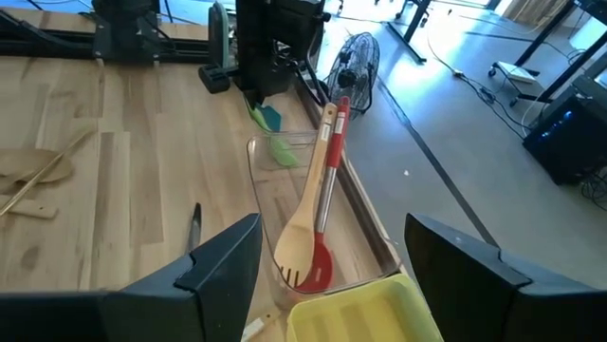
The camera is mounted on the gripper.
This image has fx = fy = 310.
| camera distance difference the spot at (522, 23) vs the wooden spoon located at (309, 208) | 156.1 in |
| the red spatula located at (326, 180) range from camera | 19.3 in |
| z offset the spot at (225, 167) from the spot at (321, 268) | 4.1 in |
| range to the spot at (389, 142) | 84.2 in |
| the spot at (130, 243) camera range | 16.8 in |
| Distance (the spot at (522, 23), the red spatula located at (326, 180)) | 215.2 in |
| the spot at (225, 167) → the wooden spoon located at (309, 208) length | 7.4 in |
| Euclidean the spot at (381, 208)–the spot at (270, 55) | 55.1 in |
